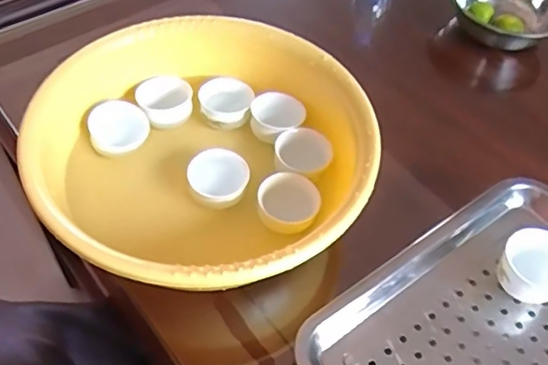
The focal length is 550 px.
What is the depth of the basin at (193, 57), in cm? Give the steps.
Edges: (16, 147), (382, 147)
Actual span ≈ 32.9 cm
Apparent span = 382 − 16 = 366 px
Depth = focal length × actual span ÷ apparent span = 550 × 32.9 ÷ 366 = 49.4 cm
